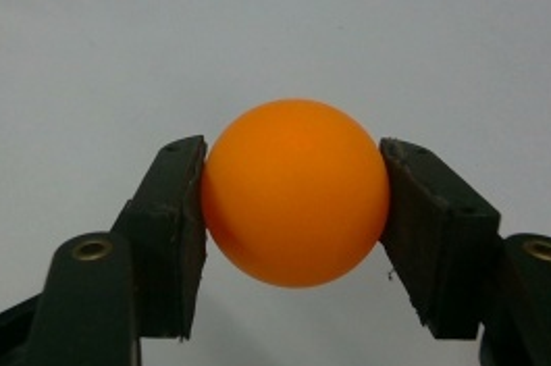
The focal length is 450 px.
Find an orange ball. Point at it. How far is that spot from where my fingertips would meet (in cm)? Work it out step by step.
Where the fingertips would meet: at (290, 173), depth ≈ 11.2 cm
Orange ball: at (294, 179), depth ≈ 7.6 cm
Forward = object depth - fingertip depth = 7.6 - 11.2 = -3.6 cm
Right of the fingertips ≈ -0.2 cm
Down from the fingertips ≈ -0.1 cm
Total distance = √(forward² + right² + down²) = √((-3.6)² + (-0.2)² + (-0.1)²) = 3.6 cm
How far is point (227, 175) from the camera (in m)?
0.081
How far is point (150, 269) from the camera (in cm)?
7.1
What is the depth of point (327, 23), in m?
0.247
